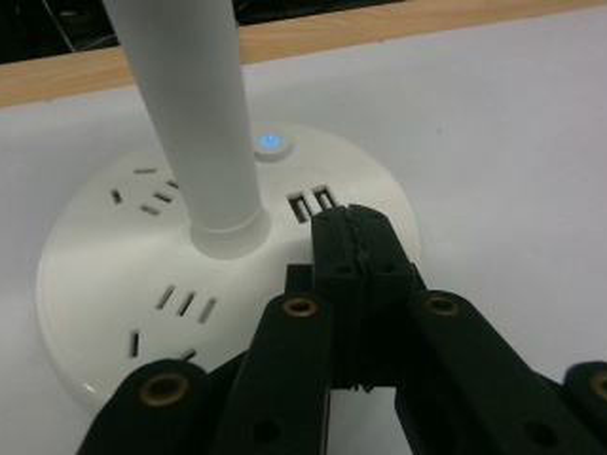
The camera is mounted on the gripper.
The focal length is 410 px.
**What is the distance between the camera and the stem at pixel (190,114) (centimetres)? Round it. Leave out the unit.**
9

**Camera distance of the small button at pixel (272,143) (centimetres)? Round it. Leave out the unit.**
15

**Estimate how far the stem at pixel (190,114) lies from the small button at pixel (272,143) in the physical scene. Answer in centimetres. Round it. Leave out the unit.**
7

**Estimate the camera's range to the point at (564,61). Answer in centimetres. Round it. Leave out the unit.**
24

**Need depth of the point at (150,31) from the camera. Answer in centimetres. Round it. Leave out the unit.**
7

**quick check: the point at (416,353) or the point at (442,251) closer to cam?**
point at (416,353)

**Figure out the depth difference between the point at (129,275) and the closer point at (408,380)
Answer in centimetres. Round it. Leave out the unit.**
4

**What's the camera's distance to the point at (268,135) (centimetres)? Round it. Leave out the unit.**
15

